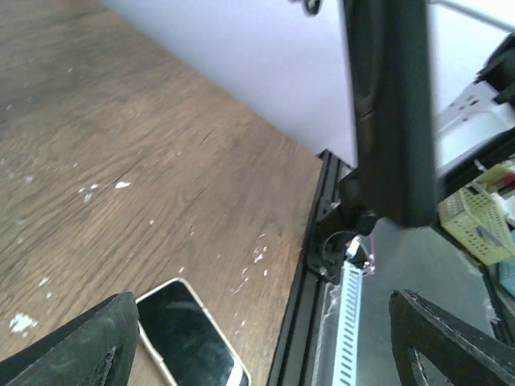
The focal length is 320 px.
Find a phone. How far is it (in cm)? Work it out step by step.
Position in the image: (187, 345)
Endpoints: (157, 366), (217, 326)
Apparent span = √((217 − 157)² + (366 − 326)²) = 72 px
Physical span ≈ 7.8 cm
Distance = focal length × physical span / apparent span = 320 × 7.8 / 72 = 34.7 cm
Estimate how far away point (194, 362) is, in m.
0.34
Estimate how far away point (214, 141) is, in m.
0.61
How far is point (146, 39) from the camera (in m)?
0.72
